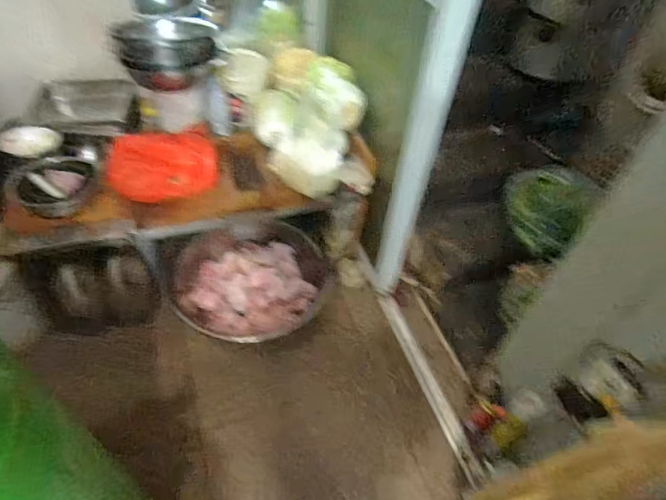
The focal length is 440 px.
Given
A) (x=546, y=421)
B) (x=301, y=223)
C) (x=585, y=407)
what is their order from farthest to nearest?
1. (x=301, y=223)
2. (x=546, y=421)
3. (x=585, y=407)

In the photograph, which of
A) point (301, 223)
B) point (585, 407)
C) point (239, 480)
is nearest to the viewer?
point (585, 407)

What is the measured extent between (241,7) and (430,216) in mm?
1344

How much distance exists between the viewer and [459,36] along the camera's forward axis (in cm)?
103.8

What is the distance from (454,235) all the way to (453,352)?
44.7 cm

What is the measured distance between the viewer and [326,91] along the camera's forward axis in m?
1.455

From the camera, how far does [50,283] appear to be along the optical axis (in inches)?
55.68

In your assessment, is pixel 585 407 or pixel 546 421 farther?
pixel 546 421

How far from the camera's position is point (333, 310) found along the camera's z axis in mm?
1615

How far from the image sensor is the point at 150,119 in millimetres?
1675

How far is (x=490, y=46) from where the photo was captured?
1519mm

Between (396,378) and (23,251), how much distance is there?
1271 millimetres

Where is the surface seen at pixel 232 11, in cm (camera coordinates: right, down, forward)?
(-47.1, -111.8, 208.1)

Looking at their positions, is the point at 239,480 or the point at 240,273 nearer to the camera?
the point at 239,480

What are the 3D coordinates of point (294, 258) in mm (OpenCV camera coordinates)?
(-154, 33, 1793)

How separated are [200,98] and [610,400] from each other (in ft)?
5.015

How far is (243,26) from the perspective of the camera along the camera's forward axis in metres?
2.125

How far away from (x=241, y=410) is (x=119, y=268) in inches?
24.59

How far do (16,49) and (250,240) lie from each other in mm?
1024

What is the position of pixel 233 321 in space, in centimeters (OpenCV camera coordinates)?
(-35.5, 25.4, 158.8)

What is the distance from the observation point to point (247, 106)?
165.6 cm

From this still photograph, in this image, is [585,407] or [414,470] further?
[414,470]

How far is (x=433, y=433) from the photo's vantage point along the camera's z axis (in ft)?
4.776
